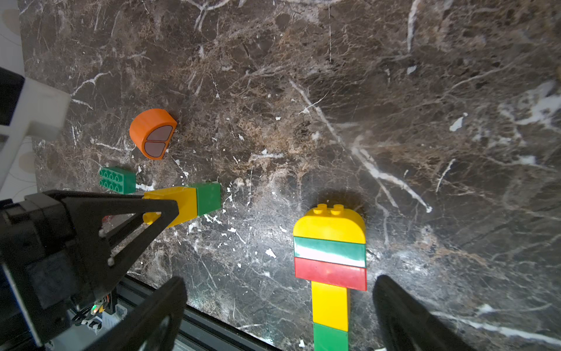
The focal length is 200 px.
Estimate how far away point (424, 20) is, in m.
0.158
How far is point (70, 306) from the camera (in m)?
0.118
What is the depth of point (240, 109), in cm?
23.6
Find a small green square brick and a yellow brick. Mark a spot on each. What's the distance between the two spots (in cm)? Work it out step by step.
Small green square brick: at (330, 338), depth ≈ 18.1 cm
Yellow brick: at (330, 296), depth ≈ 17.8 cm
Offset across the image ≈ 3.8 cm
Depth offset = 18.1 - 17.8 = 0.3 cm
Straight-line distance = √(offset across the image² + depth offset²) = √(3.8² + 0.3²) = 3.8 cm
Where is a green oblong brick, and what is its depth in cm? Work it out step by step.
Pixel: (347, 254)
Opposite edges: (294, 248), (365, 256)
Size in pixels = √((365 - 294)² + (256 - 248)²) = 71 px
True size ≈ 6.2 cm
Distance from the camera = focal length · true size / size in pixels = 200 · 6.2 / 71 = 17.5 cm
